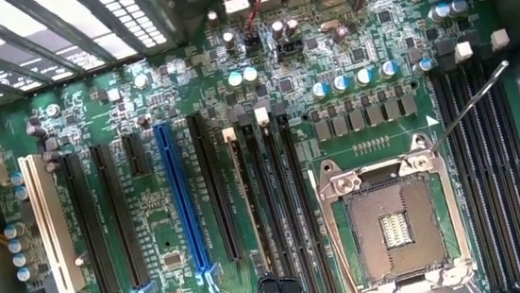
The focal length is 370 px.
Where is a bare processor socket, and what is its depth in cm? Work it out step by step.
Location: (398, 227)
Edges: (333, 246), (459, 210)
Size in the image = sqrt((459 - 333)^2 + (246 - 210)^2) = 131 px
Actual size ≈ 7.8 cm
Distance from the camera = focal length * actual size / size in the image = 370 * 7.8 / 131 = 22.0 cm
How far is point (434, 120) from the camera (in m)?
0.22
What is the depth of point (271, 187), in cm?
22.3
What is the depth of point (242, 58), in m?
0.22
